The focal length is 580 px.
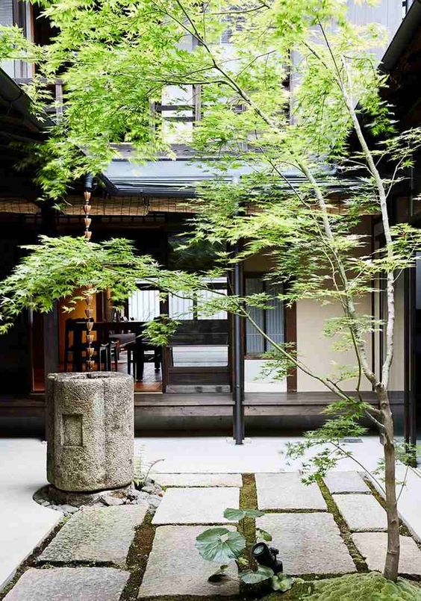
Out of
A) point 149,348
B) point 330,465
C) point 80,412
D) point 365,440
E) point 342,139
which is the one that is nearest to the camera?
point 330,465

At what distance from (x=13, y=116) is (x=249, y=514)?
350cm

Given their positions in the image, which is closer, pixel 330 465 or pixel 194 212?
pixel 330 465

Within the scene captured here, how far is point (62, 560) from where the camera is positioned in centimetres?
354

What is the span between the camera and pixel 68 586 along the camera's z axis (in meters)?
3.18

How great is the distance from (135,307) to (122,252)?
35.7ft

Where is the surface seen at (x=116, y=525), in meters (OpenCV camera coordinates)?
(-0.68, 1.62, 4.13)

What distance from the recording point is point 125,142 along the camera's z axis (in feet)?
15.5

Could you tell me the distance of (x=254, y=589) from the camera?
310cm

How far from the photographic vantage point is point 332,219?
141 inches

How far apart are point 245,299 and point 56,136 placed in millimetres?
2405

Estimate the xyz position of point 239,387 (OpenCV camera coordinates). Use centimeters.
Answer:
(34, 102, 675)

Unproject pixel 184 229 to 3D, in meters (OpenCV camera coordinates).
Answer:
(-0.35, -0.93, 7.56)

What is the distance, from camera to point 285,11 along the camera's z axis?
3.08 m

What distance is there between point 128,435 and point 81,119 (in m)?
2.57

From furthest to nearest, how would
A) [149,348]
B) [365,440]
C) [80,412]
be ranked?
1. [149,348]
2. [365,440]
3. [80,412]

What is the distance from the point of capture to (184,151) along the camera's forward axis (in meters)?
7.52

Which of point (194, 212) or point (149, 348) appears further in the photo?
point (149, 348)

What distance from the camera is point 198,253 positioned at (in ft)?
24.6

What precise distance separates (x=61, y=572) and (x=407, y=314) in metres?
4.03

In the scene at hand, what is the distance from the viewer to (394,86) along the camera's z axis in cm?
481

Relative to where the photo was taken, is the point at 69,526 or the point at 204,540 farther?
the point at 69,526

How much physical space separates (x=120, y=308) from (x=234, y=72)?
218 centimetres
